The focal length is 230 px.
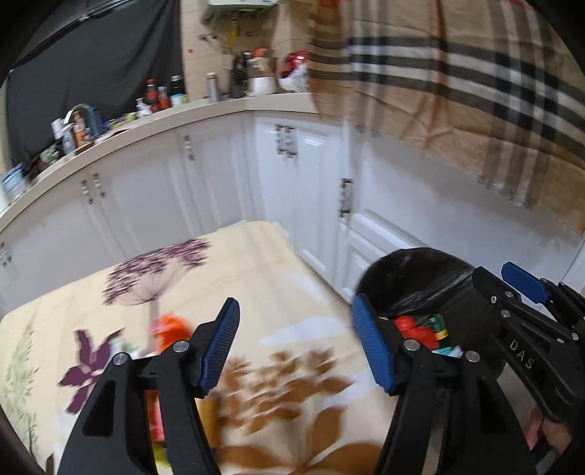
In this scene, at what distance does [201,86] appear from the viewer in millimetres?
1066

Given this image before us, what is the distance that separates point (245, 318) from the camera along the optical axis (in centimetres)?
19.7

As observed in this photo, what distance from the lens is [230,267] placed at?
25.0cm

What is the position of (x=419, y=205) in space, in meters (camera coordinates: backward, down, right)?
(-0.412, -0.083, 0.258)

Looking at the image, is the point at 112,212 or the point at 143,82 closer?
the point at 112,212

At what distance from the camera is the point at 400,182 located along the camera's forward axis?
17.05 inches

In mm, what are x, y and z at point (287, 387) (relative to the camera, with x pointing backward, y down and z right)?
(-145, 107, -6)

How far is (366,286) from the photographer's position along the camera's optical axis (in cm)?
33.4

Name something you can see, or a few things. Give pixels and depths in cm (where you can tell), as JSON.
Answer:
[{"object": "orange wrapper", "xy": [170, 327], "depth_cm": 14.7}, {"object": "flowered tablecloth", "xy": [256, 277], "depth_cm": 23.6}, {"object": "bin", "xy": [410, 270], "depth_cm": 37.0}, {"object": "green can", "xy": [441, 325], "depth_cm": 32.6}, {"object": "counter", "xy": [164, 117]}]

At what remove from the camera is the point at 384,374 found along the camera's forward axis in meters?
0.067

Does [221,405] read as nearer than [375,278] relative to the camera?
Yes

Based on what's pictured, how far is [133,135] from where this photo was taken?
0.634 m

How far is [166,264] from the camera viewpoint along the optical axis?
0.851ft

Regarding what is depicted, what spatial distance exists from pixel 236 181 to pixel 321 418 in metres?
1.067

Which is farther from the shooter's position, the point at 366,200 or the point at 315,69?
the point at 366,200

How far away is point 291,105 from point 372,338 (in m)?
0.693

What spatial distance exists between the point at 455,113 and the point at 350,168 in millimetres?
336

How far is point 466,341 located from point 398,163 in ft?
1.231
